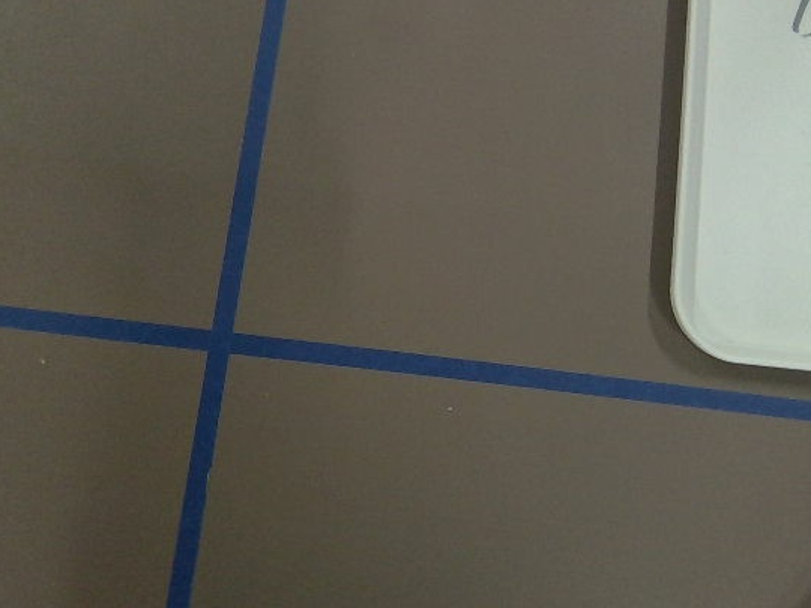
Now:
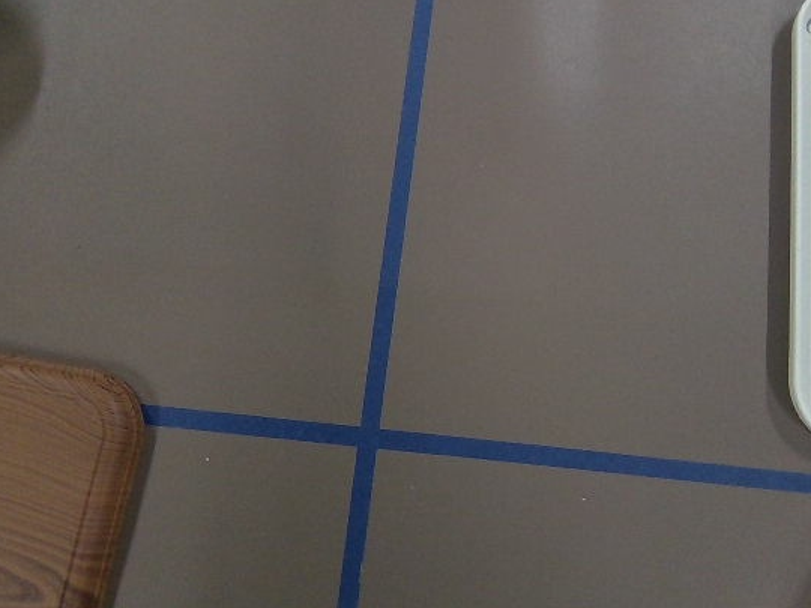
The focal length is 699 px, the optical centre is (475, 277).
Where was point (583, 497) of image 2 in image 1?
[449, 407]
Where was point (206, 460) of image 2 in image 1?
[41, 363]
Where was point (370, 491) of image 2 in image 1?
[219, 398]
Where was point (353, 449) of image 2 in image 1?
[203, 354]
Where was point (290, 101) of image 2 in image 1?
out of view
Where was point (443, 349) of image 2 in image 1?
[304, 250]
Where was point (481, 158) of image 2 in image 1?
[353, 48]
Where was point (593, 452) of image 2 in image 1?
[462, 360]
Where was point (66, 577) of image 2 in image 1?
out of view
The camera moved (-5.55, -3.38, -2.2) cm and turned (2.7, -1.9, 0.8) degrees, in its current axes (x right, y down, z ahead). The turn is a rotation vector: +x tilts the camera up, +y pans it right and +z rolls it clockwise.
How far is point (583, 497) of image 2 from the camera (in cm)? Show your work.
Match in image 1: (449, 407)
Lens distortion: small
Without the rotation = (449, 407) rotated by (-2.7, 1.9, -0.8) degrees = (474, 442)
Disparity in x = 474 - 583 = -109 px
Pixels from centre = 474 - 475 = -1 px
Depth = (focal length * move right - pixels from centre * move ahead) / disparity = (699 * (-5.55) - (-1) * (-2.2)) / (-109) = (-3879.45 - 2.2) / (-109) = -3881.65 / (-109) = 35.6 cm
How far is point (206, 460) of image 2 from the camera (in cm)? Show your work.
Match in image 1: (41, 363)
Lens distortion: small
Without the rotation = (41, 363) rotated by (-2.7, 1.9, -0.8) degrees = (71, 400)
Disparity in x = 71 - 206 = -135 px
Pixels from centre = 71 - 475 = -404 px
Depth = (focal length * move right - pixels from centre * move ahead) / disparity = (699 * (-5.55) - (-404) * (-2.2)) / (-135) = (-3879.45 - 888.8) / (-135) = -4768.25 / (-135) = 35.3 cm
